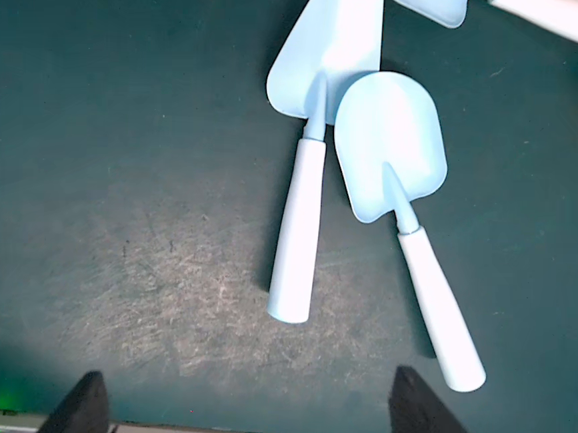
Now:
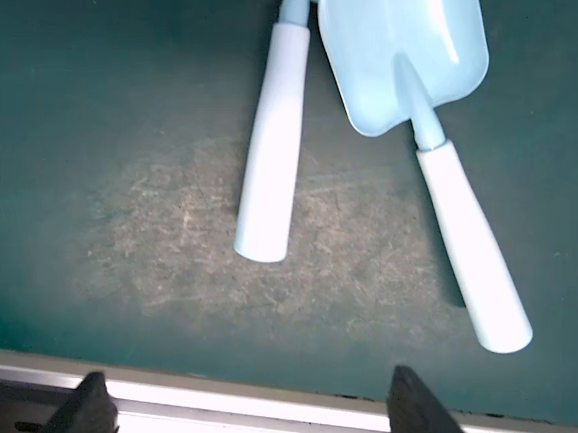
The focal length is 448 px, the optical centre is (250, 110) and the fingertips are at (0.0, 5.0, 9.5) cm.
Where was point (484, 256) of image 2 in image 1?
[450, 314]
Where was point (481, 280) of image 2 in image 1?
[448, 334]
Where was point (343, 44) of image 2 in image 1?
[349, 155]
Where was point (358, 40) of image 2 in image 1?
[359, 153]
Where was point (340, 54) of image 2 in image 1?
[348, 162]
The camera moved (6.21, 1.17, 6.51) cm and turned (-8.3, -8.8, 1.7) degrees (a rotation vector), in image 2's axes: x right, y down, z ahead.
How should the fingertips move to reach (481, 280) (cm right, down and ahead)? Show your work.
Match in image 1: (448, 334)
Lens distortion: small
Without the rotation = (448, 334) rotated by (8.3, 8.8, -1.7) degrees = (527, 266)
Disparity in x = 527 − 481 = 46 px
Pixels from centre = 527 − 250 = 277 px
Depth = (focal length × move right − pixels from centre × move ahead) ÷ disparity = (448 × 6.21 − 277 × 6.51) ÷ 46 = (2782.08 − 1803.27) ÷ 46 = 978.81 ÷ 46 = 21.3 cm
Right of the camera ≈ 11.0 cm
Down from the camera ≈ 7.5 cm
Offset = (right, down, depth) − fingertips = (11.0, 7.5, 21.3) − (0.0, 5.0, 9.5) = (11.0, 2.5, 11.8) cm
Between the fingers? no
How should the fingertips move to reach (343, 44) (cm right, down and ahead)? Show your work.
Match in image 1: (349, 155)
Lens distortion: small
Without the rotation = (349, 155) rotated by (8.3, 8.8, -1.7) degrees = (424, 86)
Disparity in x = 424 − 343 = 81 px
Pixels from centre = 424 − 250 = 174 px
Depth = (focal length × move right − pixels from centre × move ahead) ÷ disparity = (448 × 6.21 − 174 × 6.51) ÷ 81 = (2782.08 − 1132.74) ÷ 81 = 1649.34 ÷ 81 = 20.4 cm
Right of the camera ≈ 4.2 cm
Down from the camera ≈ -2.8 cm
Offset = (right, down, depth) − fingertips = (4.2, -2.8, 20.4) − (0.0, 5.0, 9.5) = (4.2, -7.8, 10.9) cm
Between the fingers? no
